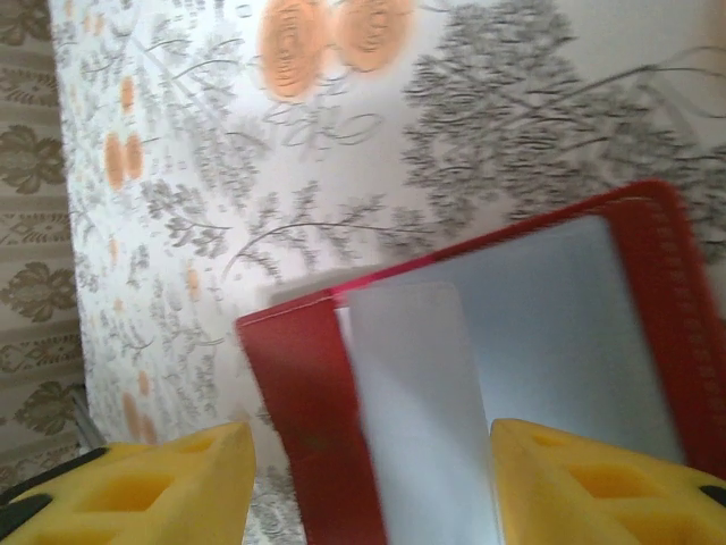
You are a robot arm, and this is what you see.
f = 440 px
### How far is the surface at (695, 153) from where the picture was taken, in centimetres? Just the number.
8.2

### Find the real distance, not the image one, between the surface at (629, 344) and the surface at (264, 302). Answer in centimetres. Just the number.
14.4

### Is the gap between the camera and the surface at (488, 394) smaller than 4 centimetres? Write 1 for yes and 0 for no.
0

